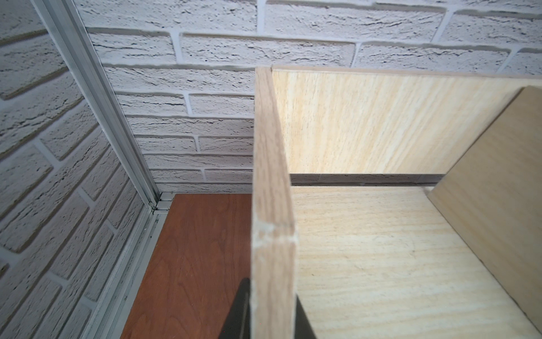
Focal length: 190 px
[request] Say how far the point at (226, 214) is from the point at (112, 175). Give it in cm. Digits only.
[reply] 25.5
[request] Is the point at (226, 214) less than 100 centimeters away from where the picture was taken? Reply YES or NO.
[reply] YES
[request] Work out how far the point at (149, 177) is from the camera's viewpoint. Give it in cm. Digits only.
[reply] 49.4
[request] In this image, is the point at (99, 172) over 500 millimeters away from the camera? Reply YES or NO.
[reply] NO
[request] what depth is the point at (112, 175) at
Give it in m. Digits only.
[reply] 0.399
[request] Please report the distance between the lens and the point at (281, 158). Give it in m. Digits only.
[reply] 0.066
